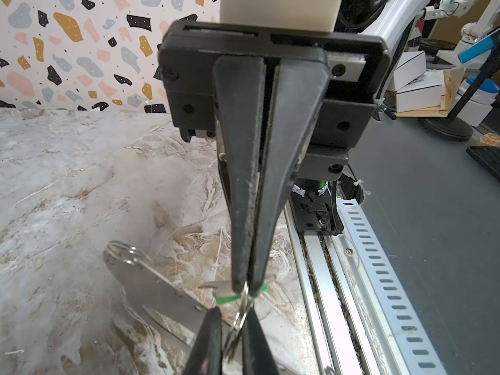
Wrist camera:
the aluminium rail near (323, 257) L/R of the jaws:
right
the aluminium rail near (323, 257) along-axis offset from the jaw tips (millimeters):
198
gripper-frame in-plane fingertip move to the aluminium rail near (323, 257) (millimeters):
right: 126 and down: 154
